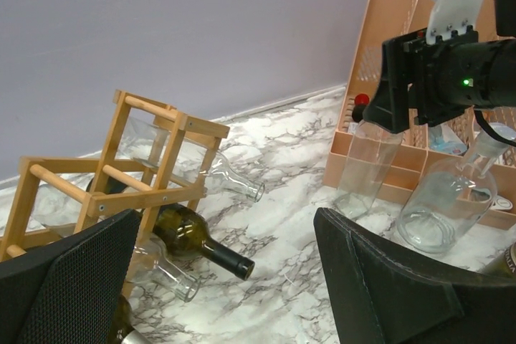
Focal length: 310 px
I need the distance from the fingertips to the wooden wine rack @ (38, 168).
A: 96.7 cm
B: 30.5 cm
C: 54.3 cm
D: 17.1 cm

B

